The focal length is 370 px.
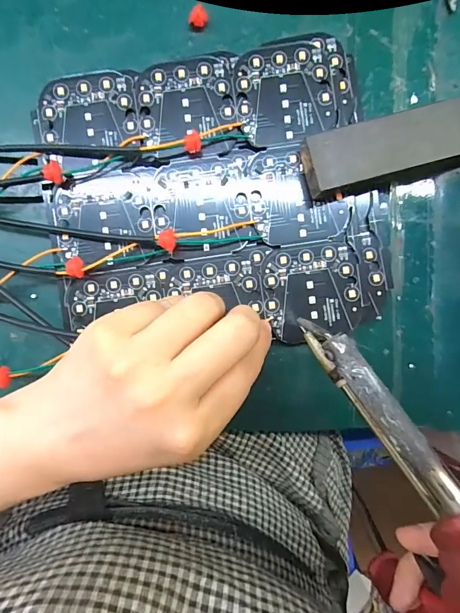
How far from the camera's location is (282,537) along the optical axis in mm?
298

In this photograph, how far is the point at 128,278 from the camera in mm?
209

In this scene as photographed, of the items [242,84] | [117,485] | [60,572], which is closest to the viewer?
[60,572]

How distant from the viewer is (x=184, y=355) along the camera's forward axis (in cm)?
14.8

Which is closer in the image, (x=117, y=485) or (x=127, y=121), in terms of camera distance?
(x=127, y=121)

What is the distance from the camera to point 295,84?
205mm

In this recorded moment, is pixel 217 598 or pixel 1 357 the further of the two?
pixel 1 357

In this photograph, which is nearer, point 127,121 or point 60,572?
point 60,572

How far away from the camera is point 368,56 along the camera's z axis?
21.3 centimetres

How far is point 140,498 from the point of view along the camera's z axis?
0.273 metres

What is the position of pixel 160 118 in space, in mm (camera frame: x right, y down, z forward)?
(-38, -104, 206)

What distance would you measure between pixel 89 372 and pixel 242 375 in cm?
6.4

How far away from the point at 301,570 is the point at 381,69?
1.139ft

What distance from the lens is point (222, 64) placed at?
205 millimetres

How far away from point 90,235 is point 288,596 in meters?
0.219

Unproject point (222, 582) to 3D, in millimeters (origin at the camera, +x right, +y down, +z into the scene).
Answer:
(-4, 136, 182)

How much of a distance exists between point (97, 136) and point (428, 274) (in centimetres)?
20.5

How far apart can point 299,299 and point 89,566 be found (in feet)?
0.541

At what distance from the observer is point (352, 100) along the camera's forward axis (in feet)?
0.681

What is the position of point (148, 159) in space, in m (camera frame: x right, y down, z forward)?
(-0.045, -0.082, 0.208)

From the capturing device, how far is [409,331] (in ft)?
0.722

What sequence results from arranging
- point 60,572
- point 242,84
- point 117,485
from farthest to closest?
point 117,485 > point 242,84 > point 60,572

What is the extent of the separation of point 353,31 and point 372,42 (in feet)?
0.040
